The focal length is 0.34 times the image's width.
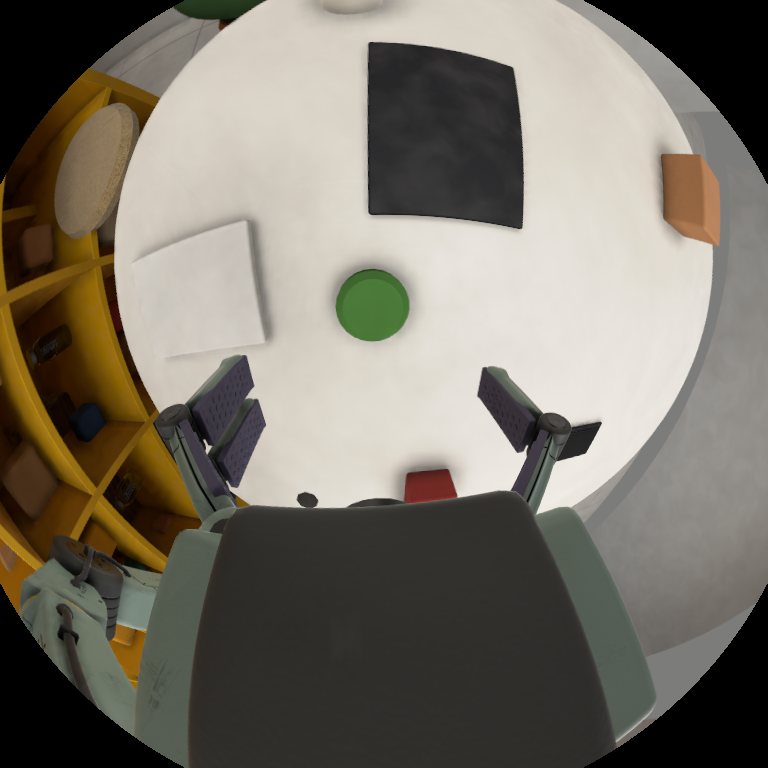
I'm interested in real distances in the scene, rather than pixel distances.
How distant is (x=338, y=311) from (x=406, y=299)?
64mm

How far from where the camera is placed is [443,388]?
0.311 meters

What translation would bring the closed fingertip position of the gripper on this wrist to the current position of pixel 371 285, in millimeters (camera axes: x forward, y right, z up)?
(88, -3, 89)

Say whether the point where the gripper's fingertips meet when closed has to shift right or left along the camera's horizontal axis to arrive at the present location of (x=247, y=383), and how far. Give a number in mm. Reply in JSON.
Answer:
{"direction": "left", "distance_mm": 59}

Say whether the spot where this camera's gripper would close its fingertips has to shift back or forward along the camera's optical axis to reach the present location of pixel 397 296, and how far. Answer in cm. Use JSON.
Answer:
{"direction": "forward", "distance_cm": 9.5}

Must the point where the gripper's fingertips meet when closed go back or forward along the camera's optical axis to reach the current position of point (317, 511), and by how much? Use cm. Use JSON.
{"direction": "back", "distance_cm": 11.1}

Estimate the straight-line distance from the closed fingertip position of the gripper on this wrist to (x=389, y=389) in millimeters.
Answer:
174

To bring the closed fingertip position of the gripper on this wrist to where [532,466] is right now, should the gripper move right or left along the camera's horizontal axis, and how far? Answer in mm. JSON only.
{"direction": "right", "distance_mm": 55}

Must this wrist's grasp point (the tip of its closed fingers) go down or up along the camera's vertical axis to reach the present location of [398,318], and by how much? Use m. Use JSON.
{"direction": "up", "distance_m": 0.063}

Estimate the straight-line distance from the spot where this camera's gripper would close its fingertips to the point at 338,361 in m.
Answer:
0.158

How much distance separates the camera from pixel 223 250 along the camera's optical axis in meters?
0.195

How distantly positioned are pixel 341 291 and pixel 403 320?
64 mm

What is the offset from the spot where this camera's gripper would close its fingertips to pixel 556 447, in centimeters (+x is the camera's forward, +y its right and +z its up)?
(-5.1, 7.4, -2.3)

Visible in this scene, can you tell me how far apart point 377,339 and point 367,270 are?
0.067 m

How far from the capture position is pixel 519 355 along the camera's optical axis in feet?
0.968

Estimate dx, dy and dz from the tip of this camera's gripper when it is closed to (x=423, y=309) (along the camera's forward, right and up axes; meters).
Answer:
(0.127, 0.049, 0.078)

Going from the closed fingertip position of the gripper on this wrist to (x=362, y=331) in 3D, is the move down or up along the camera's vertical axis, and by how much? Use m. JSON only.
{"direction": "up", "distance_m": 0.051}

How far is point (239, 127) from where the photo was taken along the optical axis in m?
0.138

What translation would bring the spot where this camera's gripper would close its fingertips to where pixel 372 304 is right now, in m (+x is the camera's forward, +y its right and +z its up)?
(0.097, -0.002, 0.074)

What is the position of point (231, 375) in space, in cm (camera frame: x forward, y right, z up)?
(10.1, -6.7, 0.4)
